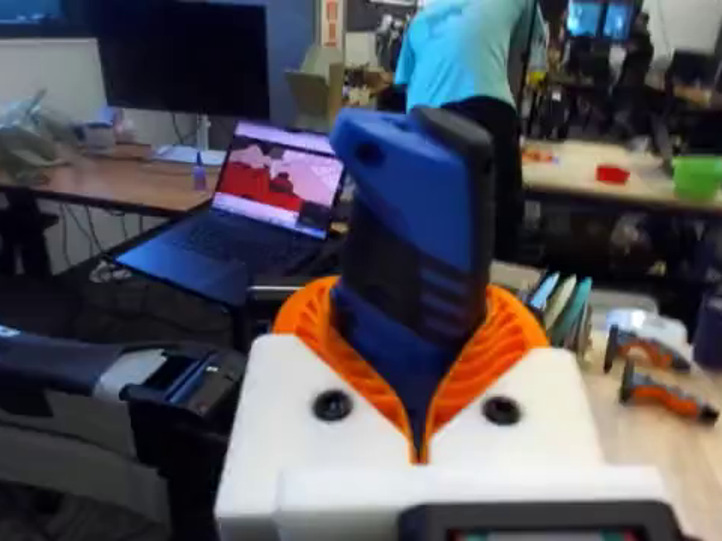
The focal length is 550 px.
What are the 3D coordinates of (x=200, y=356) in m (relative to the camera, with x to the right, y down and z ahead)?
(-0.112, 0.061, 0.400)

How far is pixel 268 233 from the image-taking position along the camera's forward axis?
43.30 inches

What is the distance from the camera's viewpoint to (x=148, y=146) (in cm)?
218.1

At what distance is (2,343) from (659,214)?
84.40 inches

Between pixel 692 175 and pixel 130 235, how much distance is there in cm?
259.0

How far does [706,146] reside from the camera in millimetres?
4947

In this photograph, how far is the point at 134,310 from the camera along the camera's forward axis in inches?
100.03

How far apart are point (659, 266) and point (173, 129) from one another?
2500 millimetres

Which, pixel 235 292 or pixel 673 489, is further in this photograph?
pixel 235 292

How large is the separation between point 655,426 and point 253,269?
26.35 inches

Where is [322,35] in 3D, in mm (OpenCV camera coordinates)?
(-247, -1537, 3595)

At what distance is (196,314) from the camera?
252.3 cm

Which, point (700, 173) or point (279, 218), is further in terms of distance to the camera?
point (700, 173)

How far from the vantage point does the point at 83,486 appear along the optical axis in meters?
0.415

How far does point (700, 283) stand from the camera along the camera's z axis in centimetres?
220.4

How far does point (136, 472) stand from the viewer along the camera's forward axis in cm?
39.1

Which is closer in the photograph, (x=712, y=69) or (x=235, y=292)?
(x=235, y=292)
